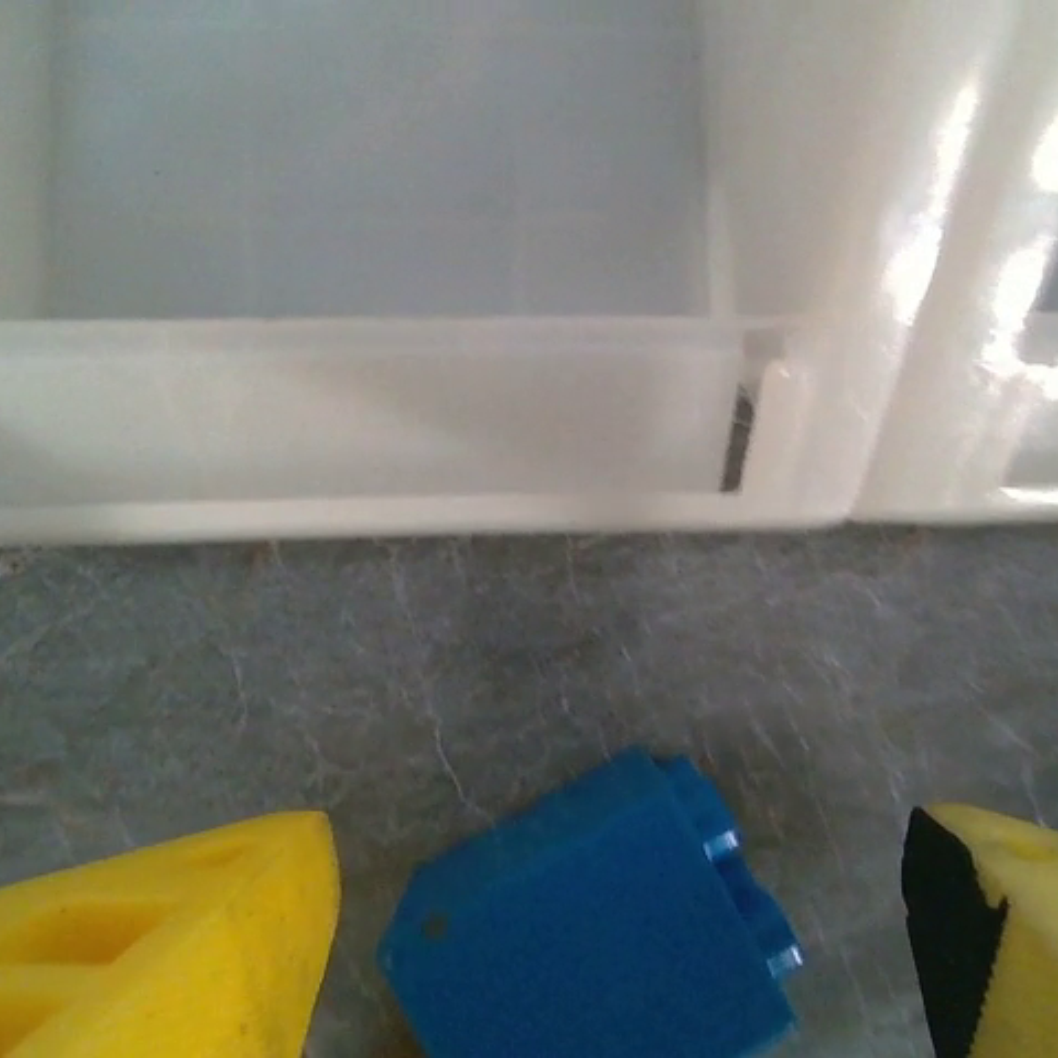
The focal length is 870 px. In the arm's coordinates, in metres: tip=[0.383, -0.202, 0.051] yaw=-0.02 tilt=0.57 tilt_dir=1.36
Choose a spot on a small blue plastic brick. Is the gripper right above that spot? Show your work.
Small blue plastic brick: at (569, 937)
Spot straight below the gripper: (605, 839)
Gap right in the picture ≈ -0.004 m
Gap up in the picture ≈ -0.011 m
Picture right, in the arm's axes = (cos(yaw), sin(yaw)) = (cos(-0.02), sin(-0.02)) = (1.000, -0.020)
Picture up, in the arm's axes = (-sin(yaw), cos(yaw)) = (0.020, 1.000)
Move = gap right × picture right + gap up × picture up = -0.004 × (1.000, -0.020) + (-0.011) × (0.020, 1.000) = (-0.004, -0.011) m
Target = tip + move = (0.383, -0.202) + (-0.004, -0.011) = (0.379, -0.213) m
Distance to move = √((-0.004)² + (-0.011)²) = 0.012 m
Lined up (within 0.02 m)? 0.012 < 0.02, so yes
